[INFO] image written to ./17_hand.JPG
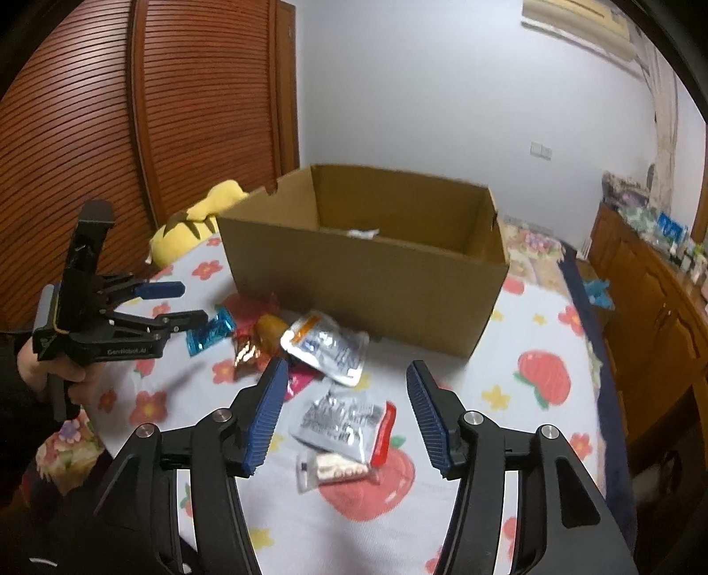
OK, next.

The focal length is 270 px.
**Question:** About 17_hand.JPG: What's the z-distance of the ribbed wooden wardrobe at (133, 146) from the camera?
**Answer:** 22.7 inches.

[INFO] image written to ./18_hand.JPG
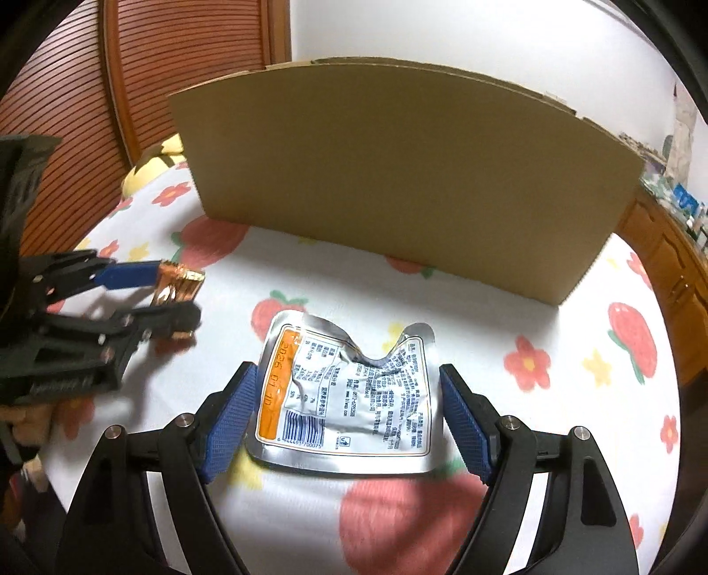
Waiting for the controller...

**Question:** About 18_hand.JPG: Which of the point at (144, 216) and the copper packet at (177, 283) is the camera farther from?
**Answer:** The point at (144, 216).

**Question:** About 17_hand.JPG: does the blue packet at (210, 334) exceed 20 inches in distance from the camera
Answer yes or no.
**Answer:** No.

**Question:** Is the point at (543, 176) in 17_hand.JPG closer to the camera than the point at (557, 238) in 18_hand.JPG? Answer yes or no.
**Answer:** No.

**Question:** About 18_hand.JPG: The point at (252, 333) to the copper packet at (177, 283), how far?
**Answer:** 2.4 inches.

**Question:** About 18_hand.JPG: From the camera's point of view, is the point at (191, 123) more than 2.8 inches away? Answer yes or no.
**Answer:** Yes.

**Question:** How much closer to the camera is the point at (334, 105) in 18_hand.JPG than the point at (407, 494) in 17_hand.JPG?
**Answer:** 2.1 inches.

